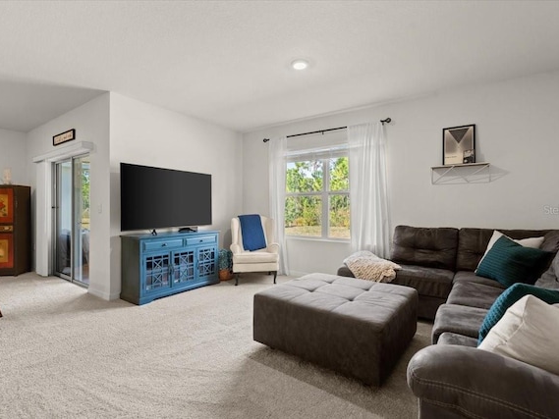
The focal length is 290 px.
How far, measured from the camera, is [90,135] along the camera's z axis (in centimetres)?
368

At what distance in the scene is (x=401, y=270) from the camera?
9.54ft

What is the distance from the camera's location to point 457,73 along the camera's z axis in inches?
117

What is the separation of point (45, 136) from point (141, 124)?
7.33 feet

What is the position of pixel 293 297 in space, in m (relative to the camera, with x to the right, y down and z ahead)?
(0.10, 0.64, 2.12)

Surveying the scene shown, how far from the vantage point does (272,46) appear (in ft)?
8.06

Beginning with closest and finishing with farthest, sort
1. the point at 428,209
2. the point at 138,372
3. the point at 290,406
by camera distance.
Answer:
the point at 290,406
the point at 138,372
the point at 428,209

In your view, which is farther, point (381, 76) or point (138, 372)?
point (381, 76)

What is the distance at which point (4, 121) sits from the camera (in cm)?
466

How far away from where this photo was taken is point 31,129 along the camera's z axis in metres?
5.10

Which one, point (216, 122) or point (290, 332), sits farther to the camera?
point (216, 122)

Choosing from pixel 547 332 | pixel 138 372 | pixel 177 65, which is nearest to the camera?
pixel 547 332

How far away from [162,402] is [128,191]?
2.50 m

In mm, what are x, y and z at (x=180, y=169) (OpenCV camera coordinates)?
(-1441, -587, 4220)

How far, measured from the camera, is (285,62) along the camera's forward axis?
8.98 feet

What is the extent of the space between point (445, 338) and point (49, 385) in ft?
7.56

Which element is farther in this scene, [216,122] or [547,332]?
[216,122]

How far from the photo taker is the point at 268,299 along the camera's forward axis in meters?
2.16

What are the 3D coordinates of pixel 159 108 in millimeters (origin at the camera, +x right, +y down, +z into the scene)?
(-1634, -1381, 3961)

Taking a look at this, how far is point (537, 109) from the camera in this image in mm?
2993

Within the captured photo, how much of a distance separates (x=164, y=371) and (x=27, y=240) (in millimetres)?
4747

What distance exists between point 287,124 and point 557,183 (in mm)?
3404

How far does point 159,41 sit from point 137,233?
231 centimetres
